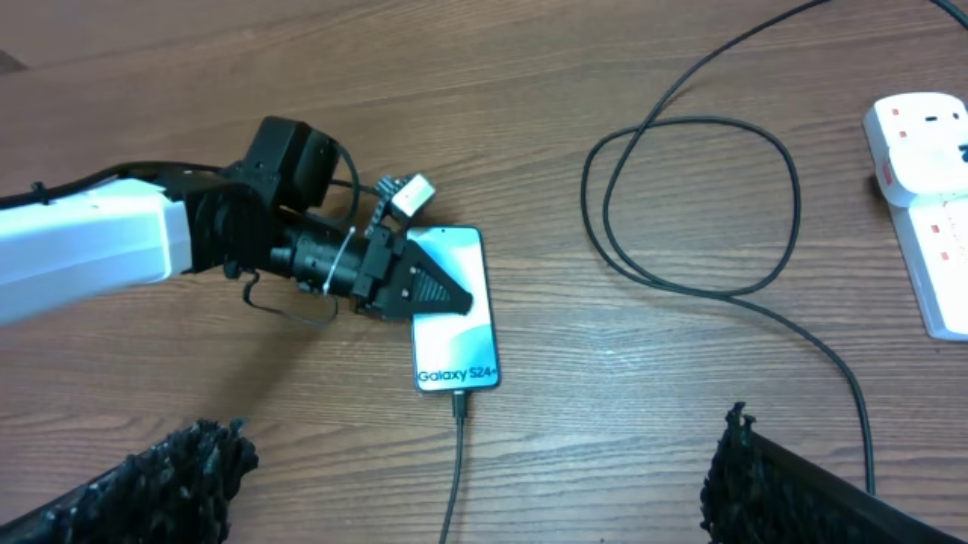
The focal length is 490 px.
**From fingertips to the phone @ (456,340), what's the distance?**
about 35.4 centimetres

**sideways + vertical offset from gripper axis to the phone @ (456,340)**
left by 2.3 centimetres, then down by 17.3 centimetres

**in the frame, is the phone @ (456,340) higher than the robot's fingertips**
yes

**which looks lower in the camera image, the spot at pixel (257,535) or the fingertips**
the spot at pixel (257,535)

